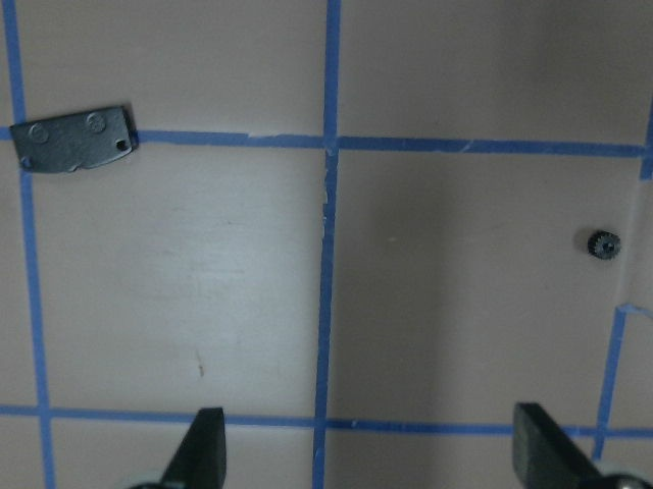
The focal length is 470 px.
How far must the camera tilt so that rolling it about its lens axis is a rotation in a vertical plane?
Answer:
Roughly 78 degrees
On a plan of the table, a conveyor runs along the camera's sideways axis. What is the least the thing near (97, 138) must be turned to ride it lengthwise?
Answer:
Roughly 10 degrees
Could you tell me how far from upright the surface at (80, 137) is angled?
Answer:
Roughly 89 degrees
